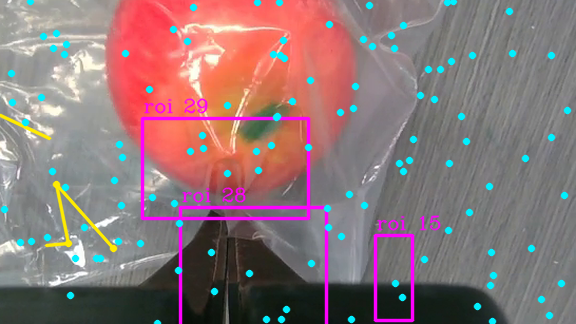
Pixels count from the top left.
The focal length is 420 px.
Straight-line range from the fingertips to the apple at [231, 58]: 6.1 cm.
